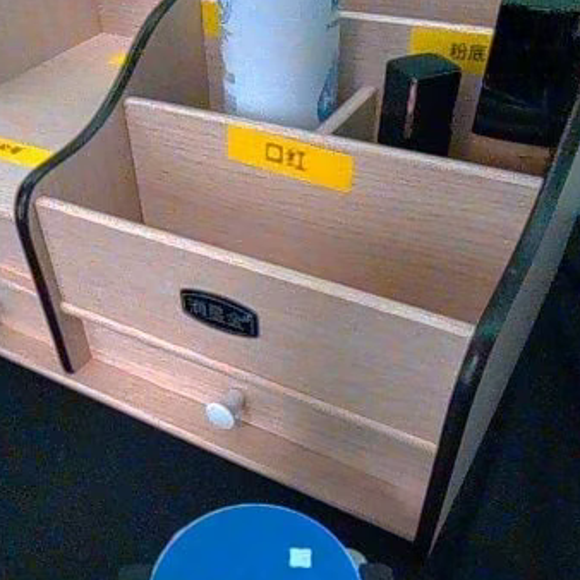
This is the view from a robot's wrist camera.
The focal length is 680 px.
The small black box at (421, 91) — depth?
8.8 inches
